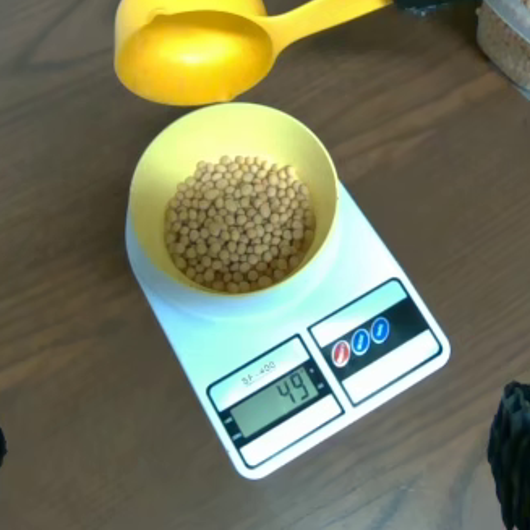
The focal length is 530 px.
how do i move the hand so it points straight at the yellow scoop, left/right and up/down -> 0.018 m to the left and 0.052 m up
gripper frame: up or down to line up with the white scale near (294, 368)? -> Down
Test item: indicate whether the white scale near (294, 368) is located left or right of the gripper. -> Right
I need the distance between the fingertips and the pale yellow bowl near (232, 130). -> 0.261 m
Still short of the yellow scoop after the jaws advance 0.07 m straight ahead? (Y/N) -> Y
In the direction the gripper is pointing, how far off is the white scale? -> 0.187 m
